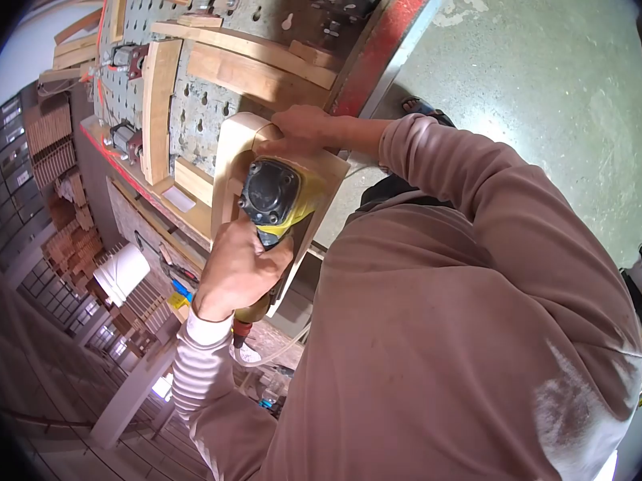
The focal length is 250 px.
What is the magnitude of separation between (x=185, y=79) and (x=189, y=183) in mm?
350

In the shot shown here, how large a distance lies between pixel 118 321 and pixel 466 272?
13650mm

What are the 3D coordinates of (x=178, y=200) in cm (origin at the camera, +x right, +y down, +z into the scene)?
(-49.5, -13.5, 74.8)

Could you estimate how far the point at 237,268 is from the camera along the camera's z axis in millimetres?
224

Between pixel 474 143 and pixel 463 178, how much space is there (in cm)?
3.9

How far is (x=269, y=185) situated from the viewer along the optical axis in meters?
0.209

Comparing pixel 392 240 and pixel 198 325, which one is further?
pixel 392 240

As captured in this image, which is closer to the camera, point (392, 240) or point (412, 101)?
point (392, 240)

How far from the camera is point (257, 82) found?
0.444m

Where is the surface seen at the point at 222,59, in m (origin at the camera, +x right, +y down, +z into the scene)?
(-0.240, -0.423, 0.428)

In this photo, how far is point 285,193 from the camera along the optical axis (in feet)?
0.685

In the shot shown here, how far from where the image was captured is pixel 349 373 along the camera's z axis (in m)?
0.193

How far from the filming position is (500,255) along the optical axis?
0.541 ft

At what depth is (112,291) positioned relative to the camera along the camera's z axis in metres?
1.099

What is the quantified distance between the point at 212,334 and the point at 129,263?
5.009ft

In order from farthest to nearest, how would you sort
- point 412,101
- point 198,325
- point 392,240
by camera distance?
point 412,101
point 392,240
point 198,325

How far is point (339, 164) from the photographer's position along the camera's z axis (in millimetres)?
367

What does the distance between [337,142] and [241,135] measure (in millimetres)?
176

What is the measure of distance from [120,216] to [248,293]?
5.054 feet

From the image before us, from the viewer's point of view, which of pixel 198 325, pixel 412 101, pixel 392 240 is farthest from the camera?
pixel 412 101

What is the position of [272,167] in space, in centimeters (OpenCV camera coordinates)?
(-4.3, -6.4, 20.5)

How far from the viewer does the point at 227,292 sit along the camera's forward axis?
22.2 centimetres
